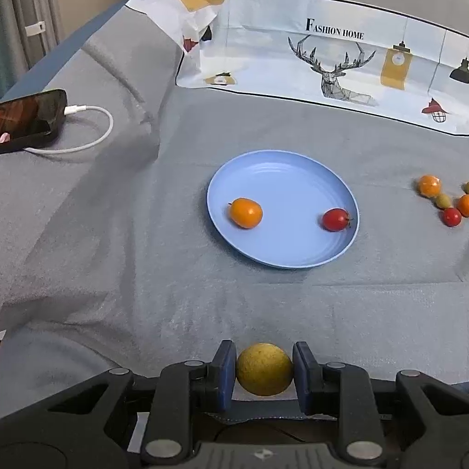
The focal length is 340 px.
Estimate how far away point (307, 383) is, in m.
0.103
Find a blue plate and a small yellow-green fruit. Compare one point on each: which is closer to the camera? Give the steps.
Blue plate: pixel (294, 190), depth ≈ 44.3 cm
Small yellow-green fruit: pixel (264, 368), depth ≈ 12.4 cm
Compare the depths: 12.4 < 44.3
Closer: small yellow-green fruit
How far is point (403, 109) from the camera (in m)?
0.615
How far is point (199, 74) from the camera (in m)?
0.568
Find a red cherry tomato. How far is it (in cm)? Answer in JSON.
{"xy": [335, 219], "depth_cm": 40.7}
